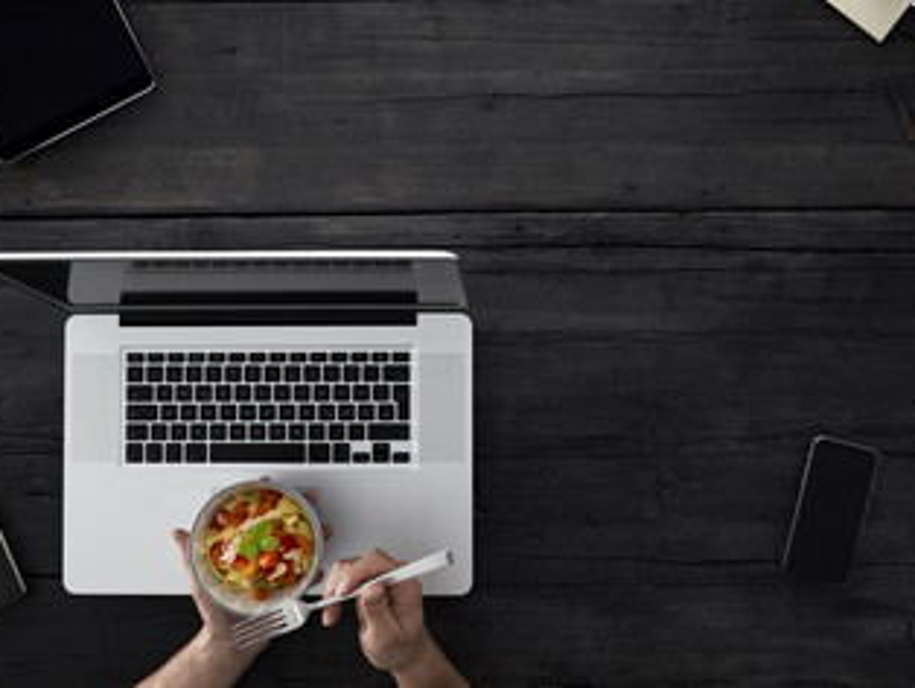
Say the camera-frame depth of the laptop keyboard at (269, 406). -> The depth is 141.1 centimeters.
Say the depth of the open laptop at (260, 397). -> The depth is 141.0 centimeters.
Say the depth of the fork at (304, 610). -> The depth is 132.7 centimeters.
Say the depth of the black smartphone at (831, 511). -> The depth is 142.3 centimeters.
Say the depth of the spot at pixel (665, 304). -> The depth is 145.3 centimeters.
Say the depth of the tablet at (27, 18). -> The depth is 142.2 centimeters.
